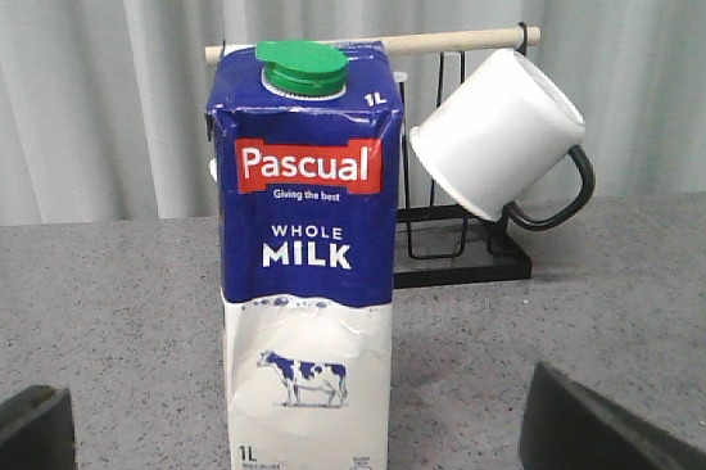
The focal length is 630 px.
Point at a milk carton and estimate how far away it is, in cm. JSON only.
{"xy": [304, 116], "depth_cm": 22.4}
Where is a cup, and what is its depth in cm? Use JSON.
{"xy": [507, 125], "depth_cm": 41.2}
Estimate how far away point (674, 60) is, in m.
0.628
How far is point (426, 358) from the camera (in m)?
0.411
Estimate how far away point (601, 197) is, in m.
0.646
